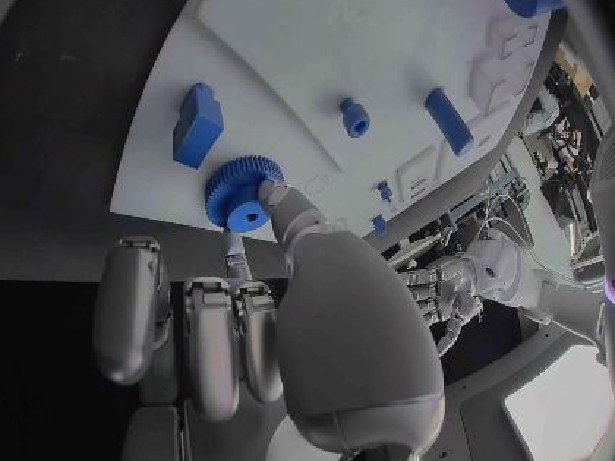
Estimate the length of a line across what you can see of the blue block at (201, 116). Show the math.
Real size ~ 3.0 cm
Opposite edges: (186, 165), (211, 88)
Size in pixels = sqrt((211 - 186)**2 + (165 - 88)**2) = 81 px
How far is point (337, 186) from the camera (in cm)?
18.3
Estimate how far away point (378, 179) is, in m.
0.200
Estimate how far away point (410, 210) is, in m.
0.369
